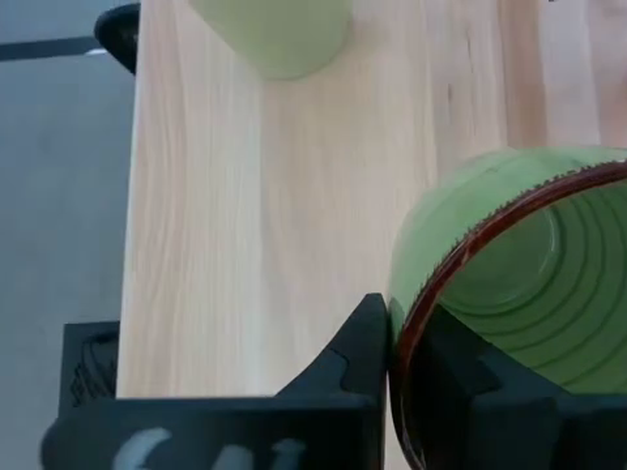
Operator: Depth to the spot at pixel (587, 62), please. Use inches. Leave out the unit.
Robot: 14.7
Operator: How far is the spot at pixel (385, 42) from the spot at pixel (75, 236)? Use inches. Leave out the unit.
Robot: 60.4
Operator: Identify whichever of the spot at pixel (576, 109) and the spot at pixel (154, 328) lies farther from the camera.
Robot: spot at pixel (576, 109)
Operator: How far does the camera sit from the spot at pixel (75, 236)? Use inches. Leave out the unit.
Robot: 60.1
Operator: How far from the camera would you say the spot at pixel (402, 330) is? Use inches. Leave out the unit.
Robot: 3.1
